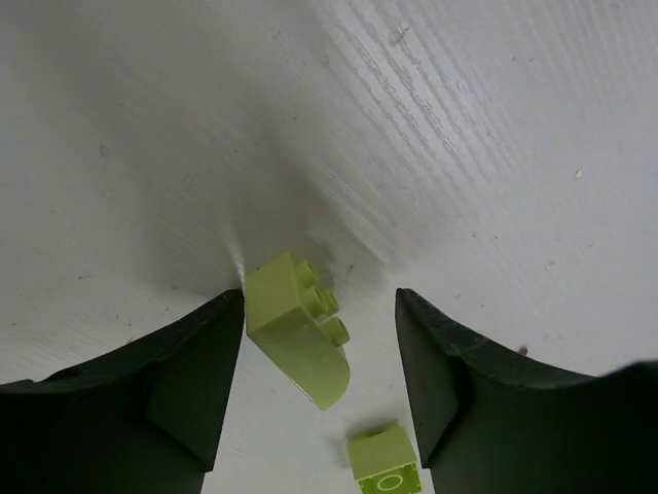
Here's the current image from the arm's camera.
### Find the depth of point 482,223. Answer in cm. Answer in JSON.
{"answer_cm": 15}

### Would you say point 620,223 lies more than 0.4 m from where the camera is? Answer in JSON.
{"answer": false}

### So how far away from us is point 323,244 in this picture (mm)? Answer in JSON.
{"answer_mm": 145}

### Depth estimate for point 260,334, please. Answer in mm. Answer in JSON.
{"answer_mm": 118}

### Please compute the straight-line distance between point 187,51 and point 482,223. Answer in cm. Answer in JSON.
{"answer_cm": 12}

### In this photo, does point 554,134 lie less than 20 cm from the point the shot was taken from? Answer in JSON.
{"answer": true}

